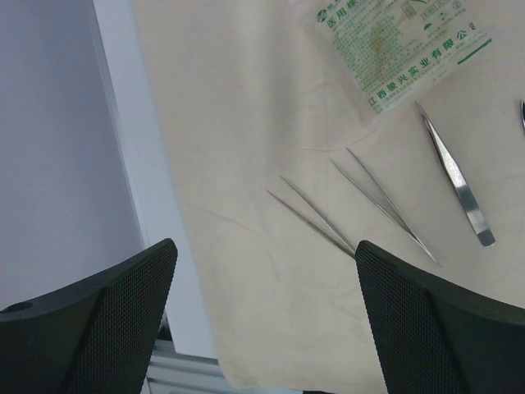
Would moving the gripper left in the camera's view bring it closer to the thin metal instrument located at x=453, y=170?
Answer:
no
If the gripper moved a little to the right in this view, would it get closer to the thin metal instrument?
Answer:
yes
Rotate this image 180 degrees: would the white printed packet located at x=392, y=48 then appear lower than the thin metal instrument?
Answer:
yes
